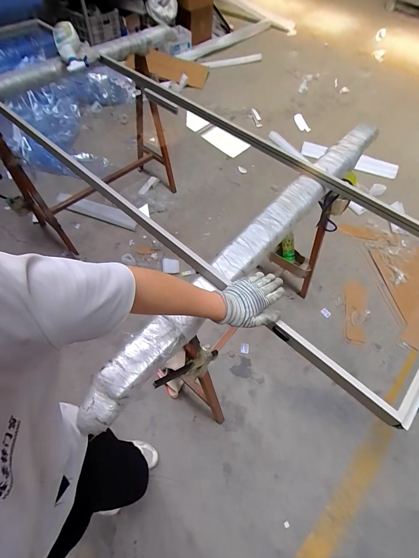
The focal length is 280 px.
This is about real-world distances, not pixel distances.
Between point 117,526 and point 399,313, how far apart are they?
1681 millimetres

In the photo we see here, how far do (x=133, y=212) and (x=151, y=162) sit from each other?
1.432m

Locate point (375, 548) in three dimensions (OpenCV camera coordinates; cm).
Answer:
(63.3, 103.0, 107.5)

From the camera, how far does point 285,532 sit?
1.062 metres

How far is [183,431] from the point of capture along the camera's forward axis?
124.0 cm

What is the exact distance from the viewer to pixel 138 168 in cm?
199.2

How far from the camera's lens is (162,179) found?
6.702ft

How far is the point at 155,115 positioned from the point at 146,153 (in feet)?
2.255

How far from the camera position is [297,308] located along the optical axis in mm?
1599

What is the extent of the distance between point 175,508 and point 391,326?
53.63 inches

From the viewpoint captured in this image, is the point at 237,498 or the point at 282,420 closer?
the point at 237,498

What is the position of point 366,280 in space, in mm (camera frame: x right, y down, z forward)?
(949, 12, 1704)

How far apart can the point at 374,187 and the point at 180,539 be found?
2416 millimetres

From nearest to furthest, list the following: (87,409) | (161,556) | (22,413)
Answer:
(22,413)
(87,409)
(161,556)

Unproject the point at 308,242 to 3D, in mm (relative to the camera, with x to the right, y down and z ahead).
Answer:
(630, -230, 1795)

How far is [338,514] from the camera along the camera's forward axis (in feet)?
3.610

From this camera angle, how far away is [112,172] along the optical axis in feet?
6.902

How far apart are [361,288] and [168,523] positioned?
1496 mm

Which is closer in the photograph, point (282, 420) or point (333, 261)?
point (282, 420)

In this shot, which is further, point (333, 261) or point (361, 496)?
point (333, 261)

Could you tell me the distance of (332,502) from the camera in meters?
1.116

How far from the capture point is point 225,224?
1810mm

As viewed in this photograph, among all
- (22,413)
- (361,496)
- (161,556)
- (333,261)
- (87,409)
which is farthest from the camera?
(333,261)
